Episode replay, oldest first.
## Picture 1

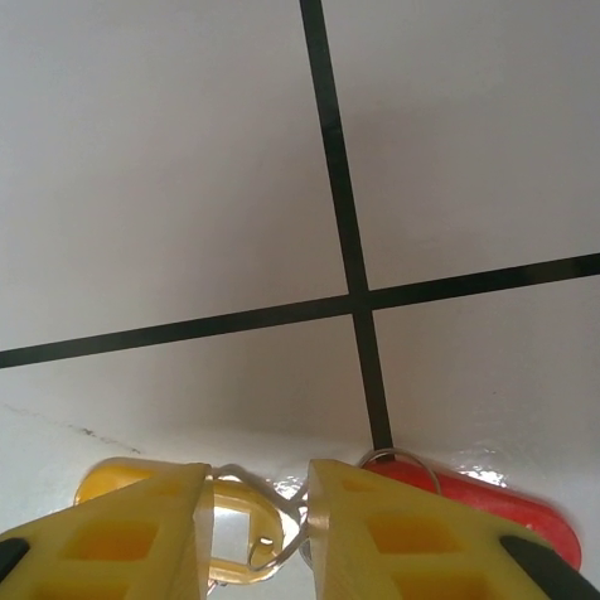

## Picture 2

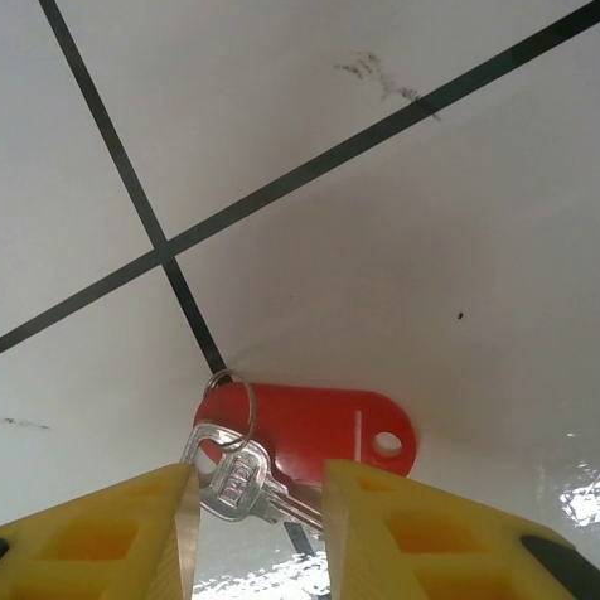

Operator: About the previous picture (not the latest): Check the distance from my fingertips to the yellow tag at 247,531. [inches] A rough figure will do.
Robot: about 1 inch
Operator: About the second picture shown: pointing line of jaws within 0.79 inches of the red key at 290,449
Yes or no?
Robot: yes
